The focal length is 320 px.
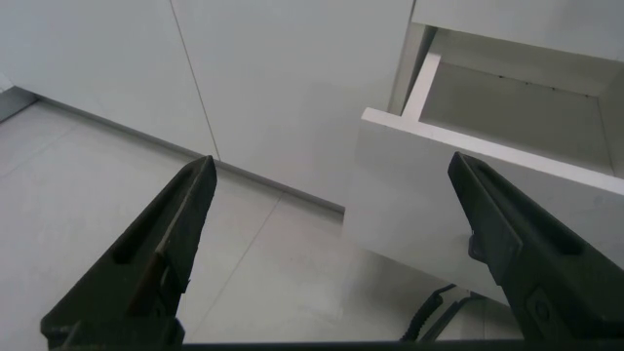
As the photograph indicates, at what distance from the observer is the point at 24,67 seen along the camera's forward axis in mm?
829

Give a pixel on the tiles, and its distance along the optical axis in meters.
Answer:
[88,175], 0.817 meters

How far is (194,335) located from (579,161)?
0.70 metres

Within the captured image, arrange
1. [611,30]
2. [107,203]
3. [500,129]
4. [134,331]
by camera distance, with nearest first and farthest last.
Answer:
[134,331]
[611,30]
[500,129]
[107,203]

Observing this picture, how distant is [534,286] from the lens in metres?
0.08

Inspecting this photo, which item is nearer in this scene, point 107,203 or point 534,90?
point 534,90

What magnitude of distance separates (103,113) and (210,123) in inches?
14.73

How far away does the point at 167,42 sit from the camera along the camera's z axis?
0.55 m

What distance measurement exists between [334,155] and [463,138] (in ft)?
1.02

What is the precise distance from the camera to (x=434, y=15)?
0.35 meters

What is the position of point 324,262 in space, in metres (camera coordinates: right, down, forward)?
(0.029, 0.185, 0.679)

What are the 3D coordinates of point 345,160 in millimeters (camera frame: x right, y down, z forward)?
(62, -29, 561)

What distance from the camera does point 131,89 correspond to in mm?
687

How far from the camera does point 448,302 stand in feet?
2.06

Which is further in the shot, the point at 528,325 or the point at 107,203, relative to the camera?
the point at 107,203

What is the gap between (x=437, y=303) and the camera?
2.010 feet

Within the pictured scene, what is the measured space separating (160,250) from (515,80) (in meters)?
0.68

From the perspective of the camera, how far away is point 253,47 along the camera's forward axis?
47.6 centimetres
